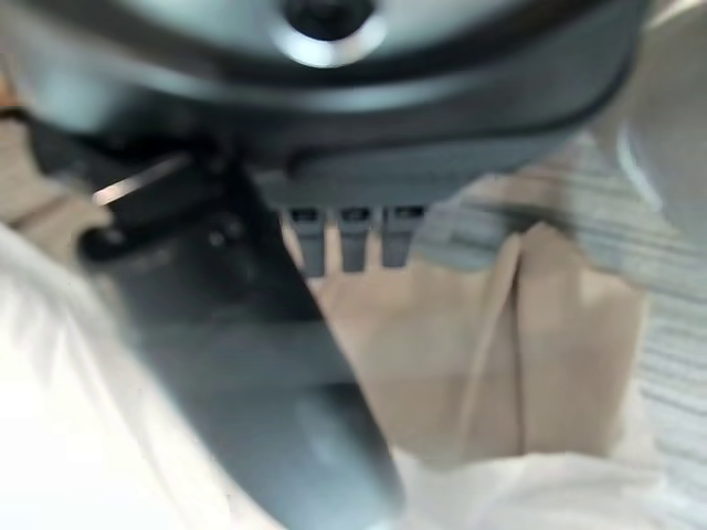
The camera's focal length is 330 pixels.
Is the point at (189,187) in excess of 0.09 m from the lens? No
